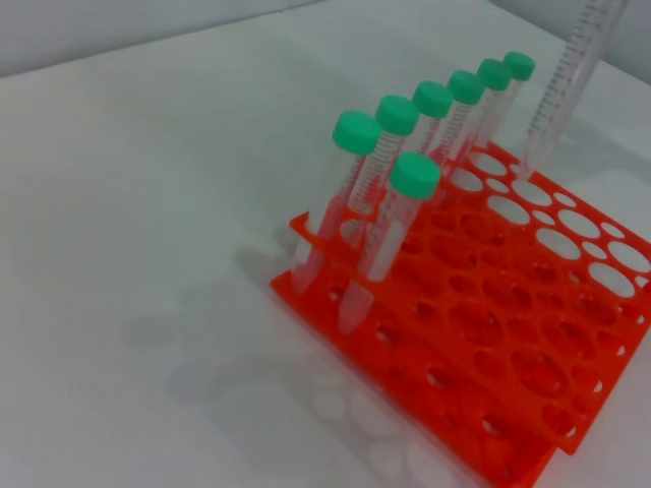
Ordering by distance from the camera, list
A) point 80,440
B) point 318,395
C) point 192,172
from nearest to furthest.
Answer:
point 80,440 < point 318,395 < point 192,172

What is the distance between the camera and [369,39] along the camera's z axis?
661mm

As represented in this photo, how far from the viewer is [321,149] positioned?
0.474 meters

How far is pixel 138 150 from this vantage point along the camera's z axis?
405 millimetres

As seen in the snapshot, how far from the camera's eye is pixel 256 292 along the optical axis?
34.6 centimetres

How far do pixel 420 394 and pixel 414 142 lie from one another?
134 mm

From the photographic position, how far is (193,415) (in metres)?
0.280

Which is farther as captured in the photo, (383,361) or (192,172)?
(192,172)

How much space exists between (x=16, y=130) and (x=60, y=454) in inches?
8.65

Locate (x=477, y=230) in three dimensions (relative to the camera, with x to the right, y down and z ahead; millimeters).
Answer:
(97, -10, 379)

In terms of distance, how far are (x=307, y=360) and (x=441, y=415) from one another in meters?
0.073

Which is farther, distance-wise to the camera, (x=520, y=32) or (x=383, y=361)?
(x=520, y=32)

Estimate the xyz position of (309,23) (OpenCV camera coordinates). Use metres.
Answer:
(-0.009, -0.230, 0.642)

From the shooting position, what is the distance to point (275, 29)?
0.605 m

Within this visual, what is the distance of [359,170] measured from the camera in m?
0.293

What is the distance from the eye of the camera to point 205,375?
297 millimetres

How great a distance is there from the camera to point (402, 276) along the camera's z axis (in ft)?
1.054

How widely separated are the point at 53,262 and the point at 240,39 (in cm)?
32.3

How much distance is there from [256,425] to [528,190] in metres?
0.270

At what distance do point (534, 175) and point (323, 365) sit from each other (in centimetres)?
21.3

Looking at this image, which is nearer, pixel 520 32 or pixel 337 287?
pixel 337 287

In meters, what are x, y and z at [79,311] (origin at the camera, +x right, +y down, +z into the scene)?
(-0.116, 0.031, 0.302)

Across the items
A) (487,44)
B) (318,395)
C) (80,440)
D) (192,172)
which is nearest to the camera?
(80,440)
